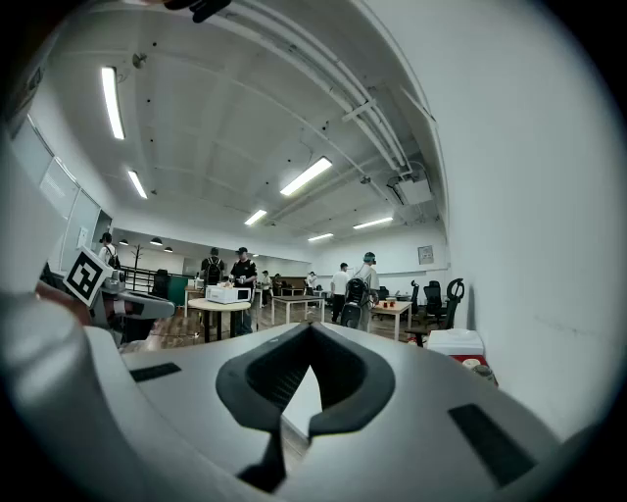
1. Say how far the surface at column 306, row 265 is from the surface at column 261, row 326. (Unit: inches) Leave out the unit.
167.7
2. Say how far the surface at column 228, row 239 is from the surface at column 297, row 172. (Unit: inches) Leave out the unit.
144.9
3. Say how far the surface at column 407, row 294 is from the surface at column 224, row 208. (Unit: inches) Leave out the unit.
289.7
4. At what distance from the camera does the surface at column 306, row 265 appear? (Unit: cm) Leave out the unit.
734.7
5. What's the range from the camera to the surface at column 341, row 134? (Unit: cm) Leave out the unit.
224.5
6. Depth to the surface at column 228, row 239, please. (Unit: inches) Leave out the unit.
206.7
